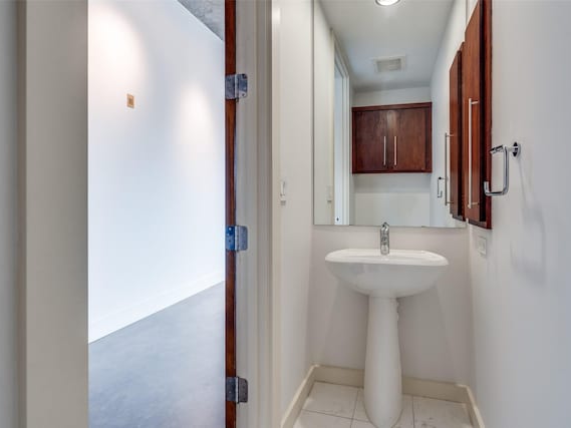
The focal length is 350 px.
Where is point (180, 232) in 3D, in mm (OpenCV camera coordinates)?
(-1135, 194, 3801)

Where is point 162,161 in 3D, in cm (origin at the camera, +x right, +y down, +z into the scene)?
(-122, -52, 349)

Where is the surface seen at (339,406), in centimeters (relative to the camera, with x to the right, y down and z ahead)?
(29, 104, 188)

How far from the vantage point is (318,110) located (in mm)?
2154

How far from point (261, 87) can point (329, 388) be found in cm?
170

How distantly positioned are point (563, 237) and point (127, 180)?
10.0 feet

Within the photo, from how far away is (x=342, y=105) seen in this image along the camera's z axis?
2.21 m

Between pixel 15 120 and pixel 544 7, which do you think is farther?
pixel 544 7

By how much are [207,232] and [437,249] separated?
3003 millimetres

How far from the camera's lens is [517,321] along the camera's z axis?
1.09 metres

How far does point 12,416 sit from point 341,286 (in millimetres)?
1800

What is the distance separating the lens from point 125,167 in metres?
3.03

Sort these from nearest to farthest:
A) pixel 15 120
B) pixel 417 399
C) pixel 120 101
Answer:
pixel 15 120 < pixel 417 399 < pixel 120 101

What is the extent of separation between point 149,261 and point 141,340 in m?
0.85

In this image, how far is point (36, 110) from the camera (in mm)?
469

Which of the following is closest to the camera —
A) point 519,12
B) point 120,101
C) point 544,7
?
point 544,7

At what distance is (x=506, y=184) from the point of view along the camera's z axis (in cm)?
107

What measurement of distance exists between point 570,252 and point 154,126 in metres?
3.34

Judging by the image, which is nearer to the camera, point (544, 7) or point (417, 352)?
point (544, 7)

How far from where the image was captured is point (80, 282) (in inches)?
21.4

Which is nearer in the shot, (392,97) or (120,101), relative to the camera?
(392,97)

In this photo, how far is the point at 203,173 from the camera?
4.22 meters

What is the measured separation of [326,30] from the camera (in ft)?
7.19
